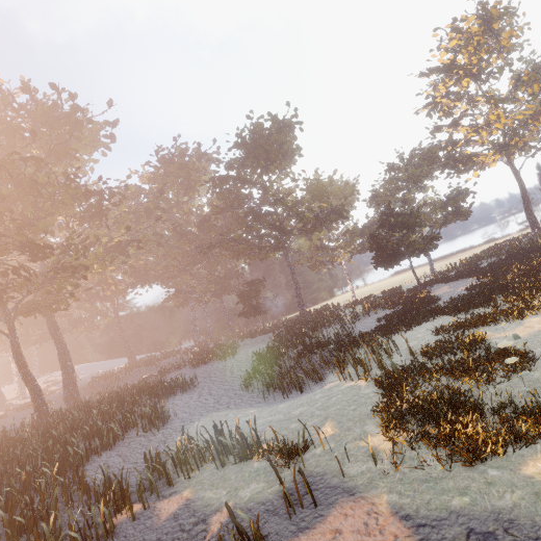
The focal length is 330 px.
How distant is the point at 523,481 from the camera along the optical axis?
598 cm

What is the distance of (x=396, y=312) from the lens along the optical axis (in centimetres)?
2570

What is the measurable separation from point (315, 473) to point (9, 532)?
9398 millimetres

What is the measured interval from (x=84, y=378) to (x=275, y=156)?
51735 millimetres

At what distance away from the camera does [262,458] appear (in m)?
10.8

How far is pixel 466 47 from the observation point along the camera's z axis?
42.3 m

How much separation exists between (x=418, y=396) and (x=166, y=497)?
854 centimetres

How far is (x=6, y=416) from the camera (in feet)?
136

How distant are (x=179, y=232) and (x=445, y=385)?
48309 mm

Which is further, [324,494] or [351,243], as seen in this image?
[351,243]

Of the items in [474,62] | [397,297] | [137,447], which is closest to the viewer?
[137,447]

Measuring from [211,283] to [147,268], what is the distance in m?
11.1

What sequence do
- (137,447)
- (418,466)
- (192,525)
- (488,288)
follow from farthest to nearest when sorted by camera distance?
(488,288)
(137,447)
(192,525)
(418,466)

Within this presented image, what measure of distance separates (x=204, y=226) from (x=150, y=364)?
22493 millimetres

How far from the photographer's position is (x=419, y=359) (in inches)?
560

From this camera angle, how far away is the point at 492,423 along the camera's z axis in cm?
800

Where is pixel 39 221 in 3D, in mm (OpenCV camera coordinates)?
(-17750, -3805, 26752)

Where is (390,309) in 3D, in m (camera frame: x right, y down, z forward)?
(10.68, 3.46, 28.85)

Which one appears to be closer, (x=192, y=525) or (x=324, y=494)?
(x=324, y=494)

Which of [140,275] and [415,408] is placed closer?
[415,408]

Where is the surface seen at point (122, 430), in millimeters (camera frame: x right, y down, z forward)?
(-7925, 8608, 18460)

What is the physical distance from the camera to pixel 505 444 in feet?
23.1

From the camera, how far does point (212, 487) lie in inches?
402
